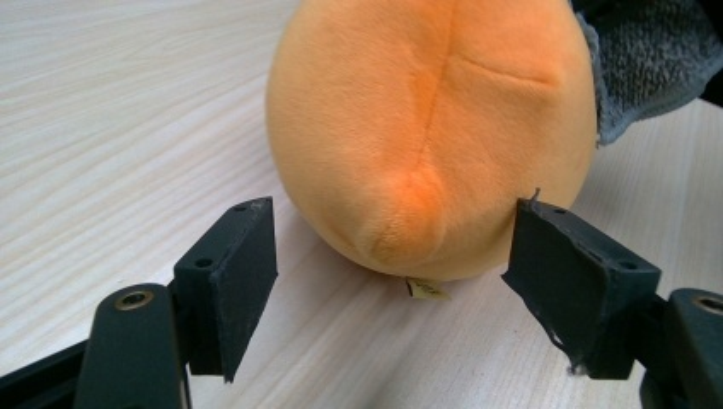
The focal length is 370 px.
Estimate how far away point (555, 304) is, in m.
0.08
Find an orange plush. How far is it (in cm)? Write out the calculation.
Position in the image: (430, 97)
Edges: (270, 140), (594, 140)
Size in pixels = 594 - 270 = 324 px
Actual size ~ 9.2 cm
Depth = focal length * actual size / size in pixels = 370 * 9.2 / 324 = 10.5 cm
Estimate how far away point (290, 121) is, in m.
0.09
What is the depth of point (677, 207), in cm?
22.8
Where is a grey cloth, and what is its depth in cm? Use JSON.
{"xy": [655, 55], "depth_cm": 13.8}
